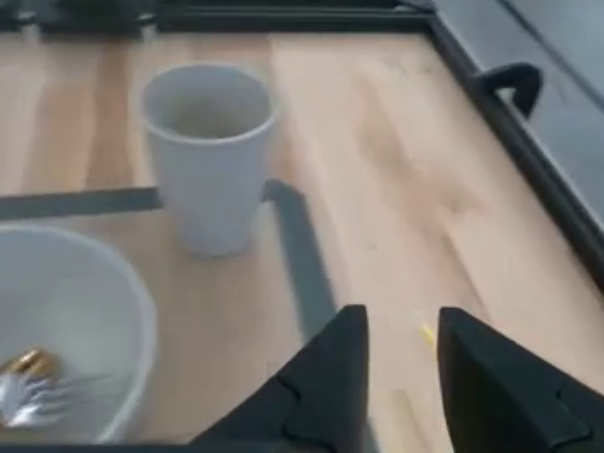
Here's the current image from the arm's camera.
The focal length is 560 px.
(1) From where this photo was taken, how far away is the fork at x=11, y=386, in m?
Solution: approx. 0.279 meters
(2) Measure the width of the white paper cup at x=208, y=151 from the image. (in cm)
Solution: approx. 6.7 centimeters
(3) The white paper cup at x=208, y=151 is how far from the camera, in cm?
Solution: approx. 30.4 centimeters
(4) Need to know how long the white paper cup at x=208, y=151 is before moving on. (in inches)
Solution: approx. 4.9 inches
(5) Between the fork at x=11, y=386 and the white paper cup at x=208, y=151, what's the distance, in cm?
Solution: approx. 15.5 centimeters
